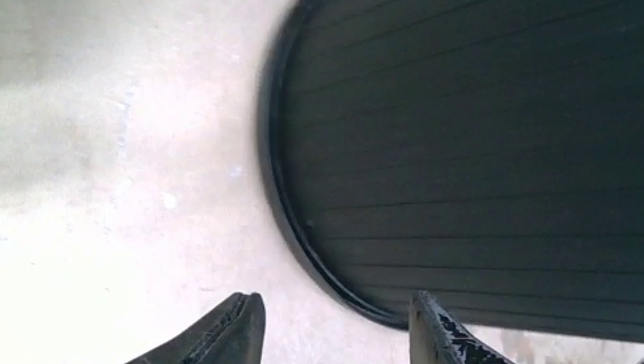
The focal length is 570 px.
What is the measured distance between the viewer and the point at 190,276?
0.909 feet

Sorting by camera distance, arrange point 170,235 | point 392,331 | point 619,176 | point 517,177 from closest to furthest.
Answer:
1. point 619,176
2. point 517,177
3. point 170,235
4. point 392,331

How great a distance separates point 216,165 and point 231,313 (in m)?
0.174

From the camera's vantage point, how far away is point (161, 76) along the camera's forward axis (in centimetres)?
27.7

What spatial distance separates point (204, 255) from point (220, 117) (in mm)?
70

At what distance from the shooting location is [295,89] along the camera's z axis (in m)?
0.291

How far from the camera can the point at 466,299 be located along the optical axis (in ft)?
0.798

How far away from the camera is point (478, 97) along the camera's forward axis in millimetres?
215

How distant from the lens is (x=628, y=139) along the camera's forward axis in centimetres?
17.8

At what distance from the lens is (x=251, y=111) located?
301mm

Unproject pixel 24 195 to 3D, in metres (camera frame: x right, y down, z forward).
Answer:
(-0.124, 0.006, 0.243)

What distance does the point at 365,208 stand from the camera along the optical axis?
264mm

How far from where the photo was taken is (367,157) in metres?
0.257

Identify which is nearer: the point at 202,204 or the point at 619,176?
the point at 619,176

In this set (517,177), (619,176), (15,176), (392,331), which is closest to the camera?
(619,176)

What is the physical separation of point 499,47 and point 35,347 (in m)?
0.223

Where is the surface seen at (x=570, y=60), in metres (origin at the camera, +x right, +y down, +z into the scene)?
(0.086, -0.042, 0.190)

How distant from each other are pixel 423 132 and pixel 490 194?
1.51 inches

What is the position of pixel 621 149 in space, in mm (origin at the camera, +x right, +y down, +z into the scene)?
(99, -11, 180)

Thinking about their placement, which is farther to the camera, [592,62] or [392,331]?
[392,331]

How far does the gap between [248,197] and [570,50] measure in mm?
171

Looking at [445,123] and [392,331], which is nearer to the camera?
[445,123]

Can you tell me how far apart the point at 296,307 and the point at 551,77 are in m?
0.179
